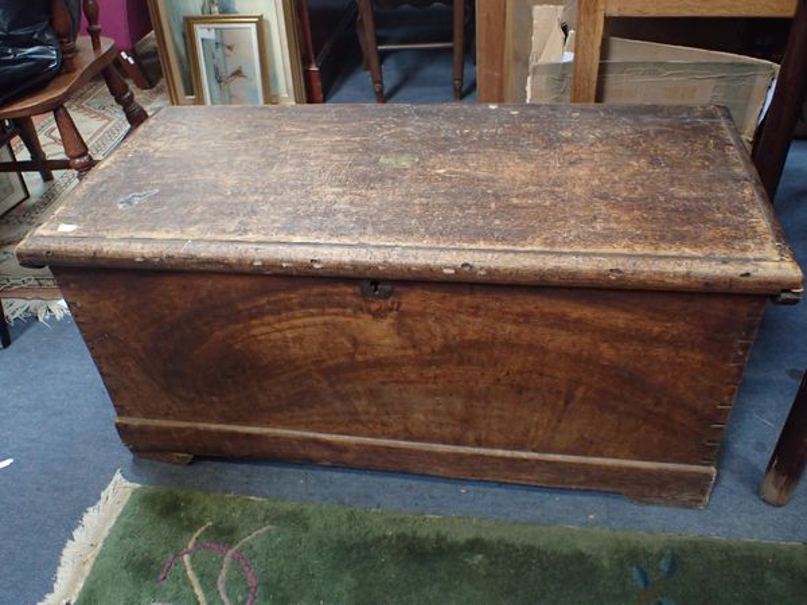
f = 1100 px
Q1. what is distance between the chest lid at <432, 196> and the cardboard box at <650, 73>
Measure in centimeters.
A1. 69.5 centimeters.

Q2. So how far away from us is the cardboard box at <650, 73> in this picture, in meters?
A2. 2.279 meters.

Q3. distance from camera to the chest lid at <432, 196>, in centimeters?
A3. 185.1 centimeters.

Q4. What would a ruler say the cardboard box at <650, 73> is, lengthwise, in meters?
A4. 0.494 meters.

